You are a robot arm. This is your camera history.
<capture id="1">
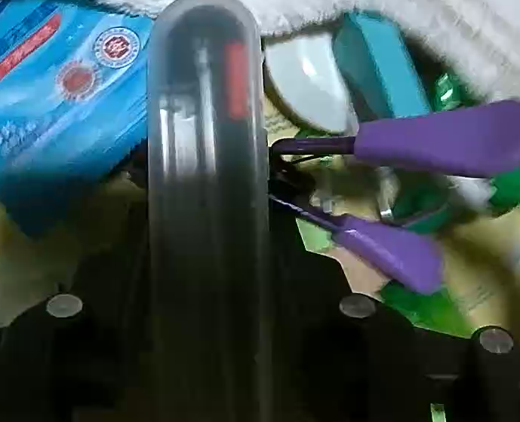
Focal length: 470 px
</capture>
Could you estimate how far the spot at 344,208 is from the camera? About 14.8 cm from the camera.
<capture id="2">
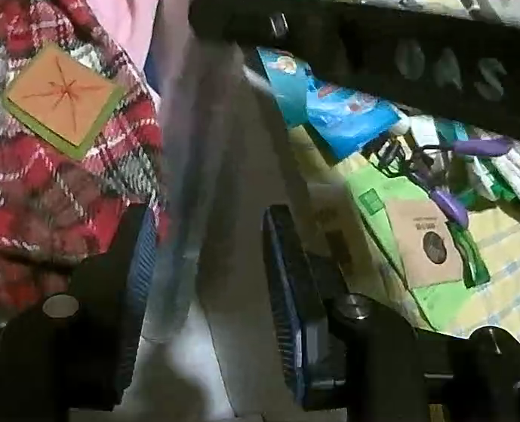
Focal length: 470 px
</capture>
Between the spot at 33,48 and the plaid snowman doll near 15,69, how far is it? 1.5 cm
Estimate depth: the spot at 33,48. Somewhere near 15.7 cm.
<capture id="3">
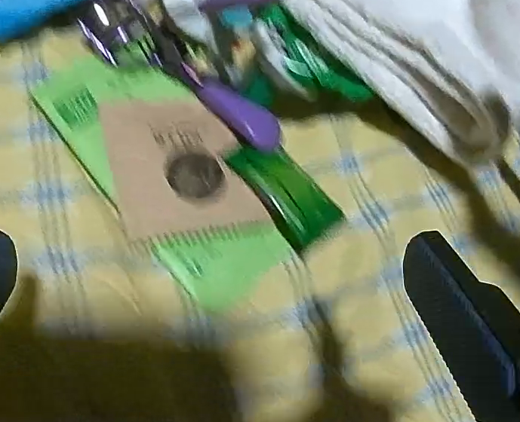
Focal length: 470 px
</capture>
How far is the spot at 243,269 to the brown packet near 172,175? 4.5 cm
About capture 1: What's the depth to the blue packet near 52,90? The depth is 11.5 cm.
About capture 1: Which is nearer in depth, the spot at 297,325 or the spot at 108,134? The spot at 297,325 is closer to the camera.
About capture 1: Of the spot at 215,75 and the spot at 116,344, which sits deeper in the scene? The spot at 215,75 lies farther out.
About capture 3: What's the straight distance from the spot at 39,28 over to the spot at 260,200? Straight line: 13.0 cm.
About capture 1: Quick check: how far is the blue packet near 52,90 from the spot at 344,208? They're about 9.5 cm apart.
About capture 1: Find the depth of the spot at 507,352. It's about 7.8 cm away.
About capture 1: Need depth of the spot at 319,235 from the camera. I'd estimate 14.2 cm.
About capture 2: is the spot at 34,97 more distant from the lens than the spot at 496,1 no
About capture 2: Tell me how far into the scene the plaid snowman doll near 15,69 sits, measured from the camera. It's 14.8 cm away.
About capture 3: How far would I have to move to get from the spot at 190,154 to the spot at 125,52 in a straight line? It comes to 6.0 cm.
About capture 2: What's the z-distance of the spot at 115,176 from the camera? That's 14.8 cm.
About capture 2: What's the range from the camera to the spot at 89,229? Maybe 12.8 cm.
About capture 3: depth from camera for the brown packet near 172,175 About 17.6 cm from the camera.
